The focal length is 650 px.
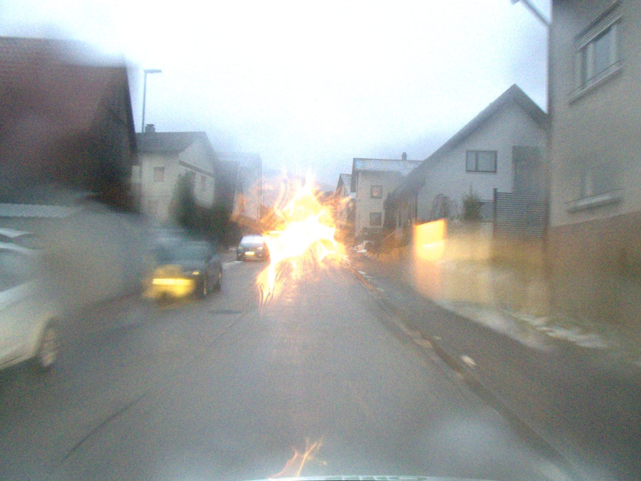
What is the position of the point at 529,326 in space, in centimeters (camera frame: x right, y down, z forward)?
(337, 132, 1033)

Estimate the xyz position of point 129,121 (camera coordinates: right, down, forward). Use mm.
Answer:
(-7578, -4519, 25984)

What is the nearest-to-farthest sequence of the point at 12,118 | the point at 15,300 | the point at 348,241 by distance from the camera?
1. the point at 15,300
2. the point at 12,118
3. the point at 348,241

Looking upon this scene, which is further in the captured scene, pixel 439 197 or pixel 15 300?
pixel 439 197

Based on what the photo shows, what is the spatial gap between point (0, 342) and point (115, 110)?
61.8 feet

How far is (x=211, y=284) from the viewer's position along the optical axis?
52.5ft

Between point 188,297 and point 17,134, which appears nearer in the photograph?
point 188,297

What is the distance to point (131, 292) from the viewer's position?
1718 cm

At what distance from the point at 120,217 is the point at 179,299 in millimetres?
12256

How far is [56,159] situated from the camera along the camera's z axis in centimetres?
2036

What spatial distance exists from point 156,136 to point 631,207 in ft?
150

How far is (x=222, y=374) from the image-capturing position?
7.22 meters

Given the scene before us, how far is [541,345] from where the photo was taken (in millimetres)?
8557

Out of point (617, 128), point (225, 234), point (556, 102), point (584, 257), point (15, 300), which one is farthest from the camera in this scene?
point (225, 234)

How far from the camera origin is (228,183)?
2599 inches

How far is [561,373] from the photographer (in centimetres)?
672

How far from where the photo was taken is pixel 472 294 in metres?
15.9

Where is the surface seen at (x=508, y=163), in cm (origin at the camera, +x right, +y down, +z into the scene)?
(1102, -430, 3759)

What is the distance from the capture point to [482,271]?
67.1 feet

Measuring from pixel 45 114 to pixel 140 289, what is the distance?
7.97 metres

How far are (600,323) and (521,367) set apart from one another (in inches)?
130

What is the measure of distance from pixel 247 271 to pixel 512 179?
1656 centimetres
